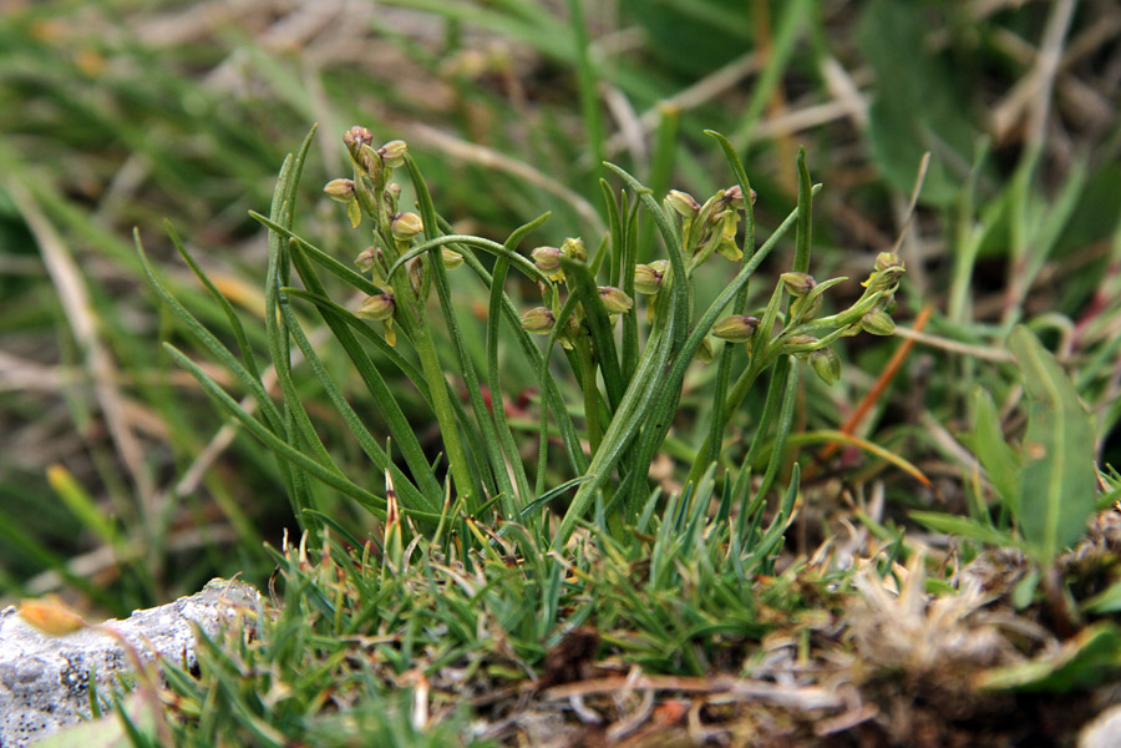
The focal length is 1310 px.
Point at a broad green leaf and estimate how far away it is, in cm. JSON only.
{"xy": [1051, 453], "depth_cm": 22.7}
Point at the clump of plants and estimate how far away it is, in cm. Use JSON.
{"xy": [566, 321], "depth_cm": 24.3}
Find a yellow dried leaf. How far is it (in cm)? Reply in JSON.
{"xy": [51, 616], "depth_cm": 23.0}
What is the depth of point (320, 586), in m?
0.235
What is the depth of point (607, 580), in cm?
22.8
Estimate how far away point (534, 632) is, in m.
0.224
